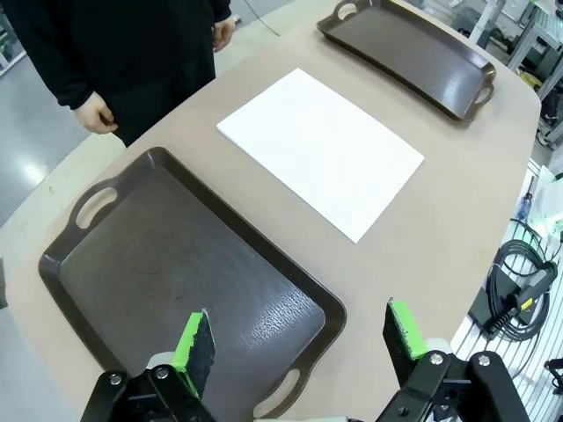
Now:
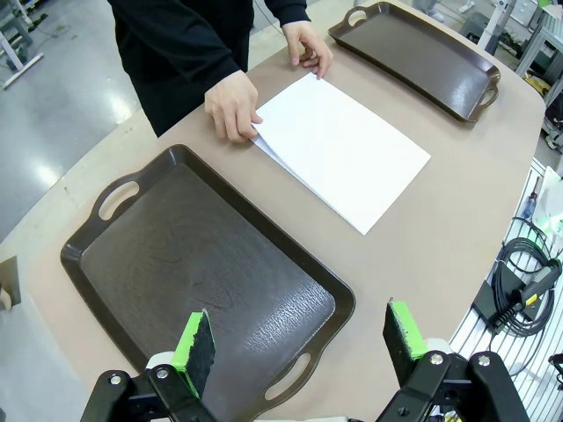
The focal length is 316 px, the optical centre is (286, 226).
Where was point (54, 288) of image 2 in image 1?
[34, 301]
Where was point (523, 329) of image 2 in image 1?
[518, 333]
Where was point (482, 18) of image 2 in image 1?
[473, 13]
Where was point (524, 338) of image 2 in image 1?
[519, 343]
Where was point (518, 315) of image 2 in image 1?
[513, 319]
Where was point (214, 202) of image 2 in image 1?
[195, 209]
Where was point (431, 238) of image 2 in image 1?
[425, 245]
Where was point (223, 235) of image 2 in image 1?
[206, 244]
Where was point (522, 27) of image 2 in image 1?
[513, 23]
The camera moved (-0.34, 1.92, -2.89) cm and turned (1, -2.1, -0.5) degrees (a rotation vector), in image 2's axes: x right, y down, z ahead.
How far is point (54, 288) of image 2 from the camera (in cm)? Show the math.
In image 1: (34, 301)
Lens distortion: too large to triangulate
Depth by eye ≈ 42.3 cm
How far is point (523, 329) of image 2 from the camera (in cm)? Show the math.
In image 1: (518, 333)
Lens distortion: too large to triangulate
Depth by eye ≈ 55.4 cm
